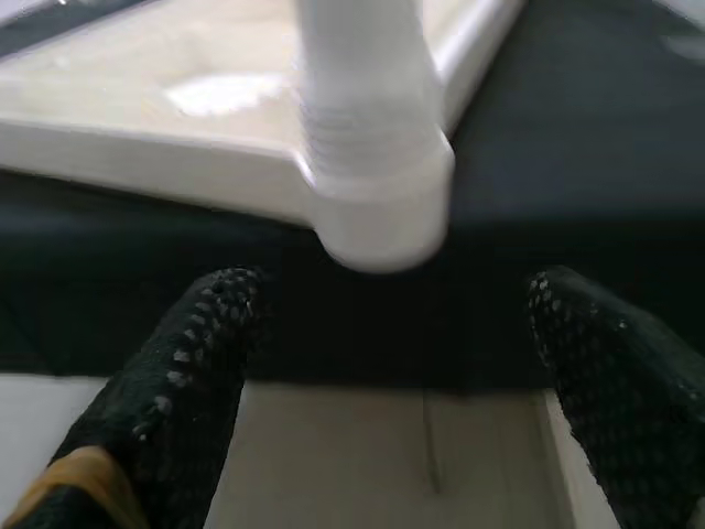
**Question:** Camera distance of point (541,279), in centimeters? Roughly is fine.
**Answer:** Point (541,279) sits about 9 centimeters away.

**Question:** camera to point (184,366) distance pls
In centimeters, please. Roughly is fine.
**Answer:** It's about 7 centimeters away.

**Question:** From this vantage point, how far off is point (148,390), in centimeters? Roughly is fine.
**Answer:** Roughly 6 centimeters from the viewpoint.

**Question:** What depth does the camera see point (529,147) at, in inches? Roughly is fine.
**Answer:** Estimated at 8 inches.

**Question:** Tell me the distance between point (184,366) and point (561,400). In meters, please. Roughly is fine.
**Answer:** Around 0.07 meters, point to point.

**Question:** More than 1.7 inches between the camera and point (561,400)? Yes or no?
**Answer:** Yes

